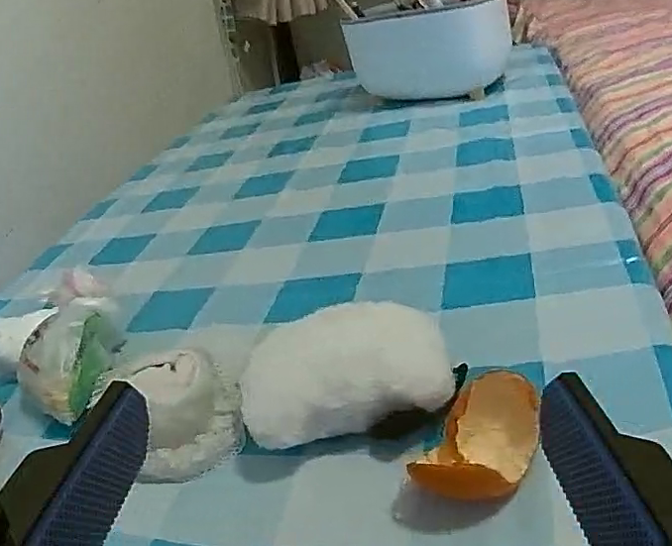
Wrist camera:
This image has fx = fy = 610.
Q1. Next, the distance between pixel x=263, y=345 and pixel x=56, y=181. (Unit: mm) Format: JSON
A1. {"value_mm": 775}

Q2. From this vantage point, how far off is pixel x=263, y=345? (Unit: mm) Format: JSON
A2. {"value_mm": 291}

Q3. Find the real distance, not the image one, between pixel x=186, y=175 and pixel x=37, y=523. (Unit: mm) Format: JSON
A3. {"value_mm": 675}

